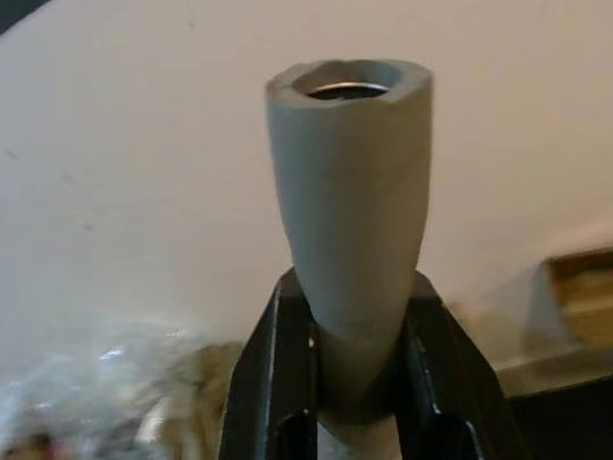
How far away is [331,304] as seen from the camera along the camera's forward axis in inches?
2.68

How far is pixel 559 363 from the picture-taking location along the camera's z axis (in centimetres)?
91.1

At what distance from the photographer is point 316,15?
617 millimetres

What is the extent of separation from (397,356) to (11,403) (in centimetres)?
115.2

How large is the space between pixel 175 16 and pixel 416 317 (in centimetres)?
67.3

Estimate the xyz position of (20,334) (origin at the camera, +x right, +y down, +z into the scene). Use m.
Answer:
(-0.638, 0.232, 1.034)

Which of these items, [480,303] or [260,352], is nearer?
[260,352]

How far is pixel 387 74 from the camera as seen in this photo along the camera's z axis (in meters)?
0.068

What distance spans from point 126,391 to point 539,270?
2.575ft

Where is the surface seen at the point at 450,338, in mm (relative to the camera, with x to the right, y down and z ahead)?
(22, 17, 70)

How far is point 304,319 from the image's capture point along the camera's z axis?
7.2cm

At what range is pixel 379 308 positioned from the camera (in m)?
0.068

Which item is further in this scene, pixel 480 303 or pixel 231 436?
pixel 480 303

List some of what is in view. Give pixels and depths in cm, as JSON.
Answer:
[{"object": "grey broom handle", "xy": [349, 174], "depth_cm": 5.7}]

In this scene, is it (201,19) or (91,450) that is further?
(91,450)

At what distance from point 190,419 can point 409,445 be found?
765 mm

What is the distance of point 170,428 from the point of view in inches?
29.76

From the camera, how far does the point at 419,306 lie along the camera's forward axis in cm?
7.5
